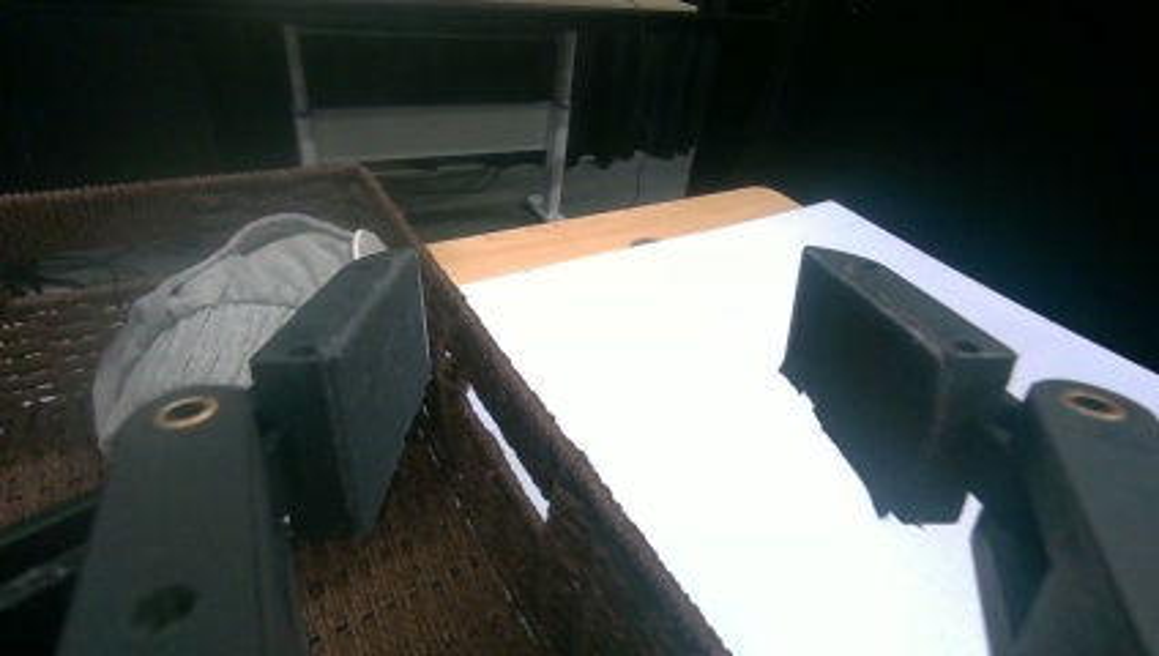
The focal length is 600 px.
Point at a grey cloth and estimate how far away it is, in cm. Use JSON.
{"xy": [198, 323], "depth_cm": 24.5}
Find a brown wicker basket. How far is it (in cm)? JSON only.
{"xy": [471, 580], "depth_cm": 26.8}
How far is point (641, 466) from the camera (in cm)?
33.9
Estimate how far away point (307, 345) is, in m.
0.073
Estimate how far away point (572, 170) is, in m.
2.307
